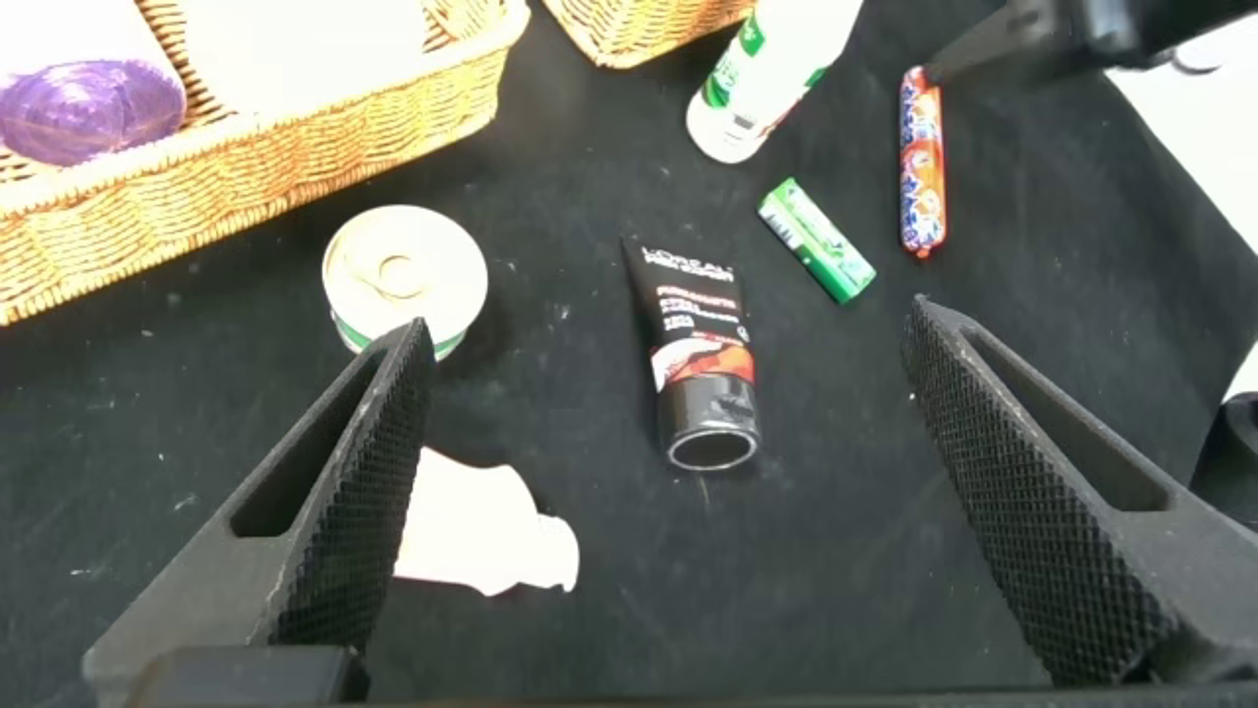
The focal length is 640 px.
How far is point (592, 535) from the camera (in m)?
0.287
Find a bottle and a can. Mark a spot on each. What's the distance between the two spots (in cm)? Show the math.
Bottle: pixel (789, 46), depth ≈ 32.7 cm
Can: pixel (403, 262), depth ≈ 26.8 cm
Gap in the image plane ≈ 21.6 cm
Depth gap = 32.7 - 26.8 = 5.9 cm
Total distance = √(gap in the image plane² + depth gap²) = √(21.6² + 5.9²) = 22.4 cm
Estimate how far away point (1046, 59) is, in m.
0.344
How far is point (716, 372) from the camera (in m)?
0.293
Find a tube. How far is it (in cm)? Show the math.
Position in the image: (688, 292)
Opposite edges: (679, 256), (720, 468)
Span in pixels = √((720 - 679)² + (468 - 256)²) = 216 px
True span ≈ 11.8 cm
Distance = focal length · true span / span in pixels = 640 · 11.8 / 216 = 35.0 cm
